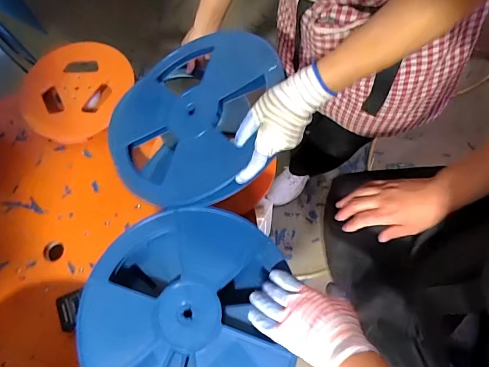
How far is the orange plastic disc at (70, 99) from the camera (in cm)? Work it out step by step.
Edge pixels: (22, 83), (134, 82)
Real size ≈ 27.0 cm
Size in pixels = √((134 − 22)² + (83 − 82)²) = 112 px
Focal length ≈ 370 px
Depth = focal length × real size / size in pixels = 370 × 27.0 / 112 = 89.2 cm
